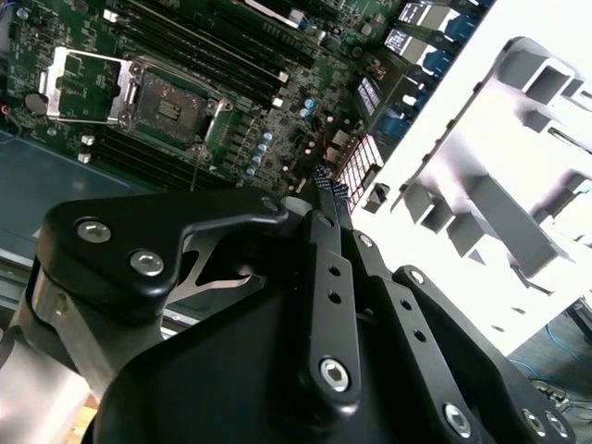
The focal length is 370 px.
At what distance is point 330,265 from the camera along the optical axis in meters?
0.09

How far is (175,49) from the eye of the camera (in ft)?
1.02

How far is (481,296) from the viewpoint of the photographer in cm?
47.7

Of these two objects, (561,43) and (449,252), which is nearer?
(561,43)

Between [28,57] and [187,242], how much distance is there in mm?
348

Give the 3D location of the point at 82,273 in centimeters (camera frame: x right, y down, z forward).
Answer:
(-3.9, 1.0, 6.7)

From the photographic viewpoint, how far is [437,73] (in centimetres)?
20.5

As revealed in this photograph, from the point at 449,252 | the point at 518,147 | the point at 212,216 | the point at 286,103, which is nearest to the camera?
the point at 212,216

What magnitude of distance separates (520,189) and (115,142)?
41.8cm

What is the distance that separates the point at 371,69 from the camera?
0.25 metres

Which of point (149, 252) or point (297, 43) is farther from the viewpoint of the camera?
point (297, 43)

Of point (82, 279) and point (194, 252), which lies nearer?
point (82, 279)

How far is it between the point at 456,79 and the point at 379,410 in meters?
0.16

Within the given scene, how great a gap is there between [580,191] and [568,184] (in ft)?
0.04

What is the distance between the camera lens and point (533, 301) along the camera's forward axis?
47.8cm

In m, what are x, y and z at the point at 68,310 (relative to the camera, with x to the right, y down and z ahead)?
(-0.044, 0.018, 0.071)

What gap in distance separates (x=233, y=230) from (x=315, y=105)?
0.26m

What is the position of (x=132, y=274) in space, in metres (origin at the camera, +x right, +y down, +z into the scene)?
(-0.030, 0.010, 0.068)

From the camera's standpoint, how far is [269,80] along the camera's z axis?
0.32 m

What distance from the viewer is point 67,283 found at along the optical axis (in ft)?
0.23

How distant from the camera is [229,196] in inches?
4.20

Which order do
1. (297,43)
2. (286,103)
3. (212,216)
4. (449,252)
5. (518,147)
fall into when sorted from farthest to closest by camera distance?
(449,252) → (518,147) → (286,103) → (297,43) → (212,216)

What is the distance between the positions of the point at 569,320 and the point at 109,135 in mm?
1960
